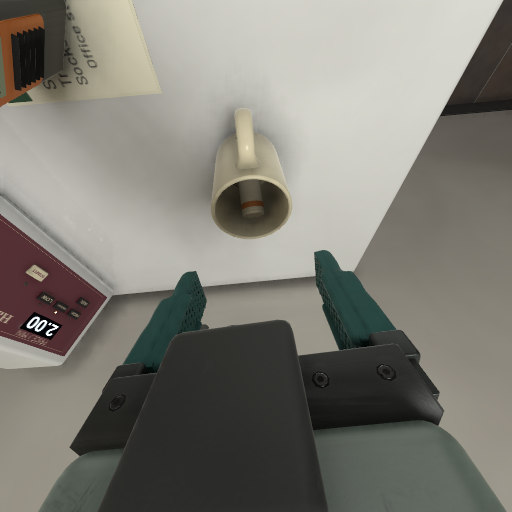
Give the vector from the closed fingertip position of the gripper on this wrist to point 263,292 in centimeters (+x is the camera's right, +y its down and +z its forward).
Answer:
(1.7, 7.0, 35.2)

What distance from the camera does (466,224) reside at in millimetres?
606

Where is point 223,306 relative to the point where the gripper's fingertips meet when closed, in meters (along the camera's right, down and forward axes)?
(-0.074, 0.099, 0.335)

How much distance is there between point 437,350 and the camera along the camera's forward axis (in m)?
0.415

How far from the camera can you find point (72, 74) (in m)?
0.195

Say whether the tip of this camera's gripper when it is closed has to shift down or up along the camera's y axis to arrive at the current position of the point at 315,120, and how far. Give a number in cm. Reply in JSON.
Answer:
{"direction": "up", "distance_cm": 16.6}

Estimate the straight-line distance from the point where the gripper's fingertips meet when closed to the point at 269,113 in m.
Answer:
0.184

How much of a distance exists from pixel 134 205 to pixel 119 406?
0.996ft

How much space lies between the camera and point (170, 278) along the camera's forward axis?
0.465 metres

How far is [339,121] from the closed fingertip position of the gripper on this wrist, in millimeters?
210

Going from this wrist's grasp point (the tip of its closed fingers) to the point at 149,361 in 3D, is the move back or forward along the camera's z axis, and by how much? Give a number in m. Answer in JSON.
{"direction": "back", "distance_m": 0.067}

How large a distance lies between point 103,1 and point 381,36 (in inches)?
8.95

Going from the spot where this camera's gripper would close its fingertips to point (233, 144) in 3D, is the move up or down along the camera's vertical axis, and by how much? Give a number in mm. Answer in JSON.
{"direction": "up", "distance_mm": 131}

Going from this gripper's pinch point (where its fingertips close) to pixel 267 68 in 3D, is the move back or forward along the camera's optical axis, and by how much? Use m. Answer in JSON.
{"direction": "forward", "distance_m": 0.045}

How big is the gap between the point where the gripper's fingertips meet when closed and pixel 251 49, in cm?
20.1

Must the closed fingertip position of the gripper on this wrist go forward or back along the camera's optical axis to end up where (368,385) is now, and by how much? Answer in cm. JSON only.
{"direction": "back", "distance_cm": 10.0}

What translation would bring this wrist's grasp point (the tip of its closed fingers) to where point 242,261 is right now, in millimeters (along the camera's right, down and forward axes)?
(-28, -5, 280)

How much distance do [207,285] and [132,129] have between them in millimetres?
335

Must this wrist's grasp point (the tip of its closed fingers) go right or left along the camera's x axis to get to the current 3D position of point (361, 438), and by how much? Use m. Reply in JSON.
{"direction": "right", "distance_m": 0.022}

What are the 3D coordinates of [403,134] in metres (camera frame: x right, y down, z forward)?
(0.177, -0.146, 0.262)
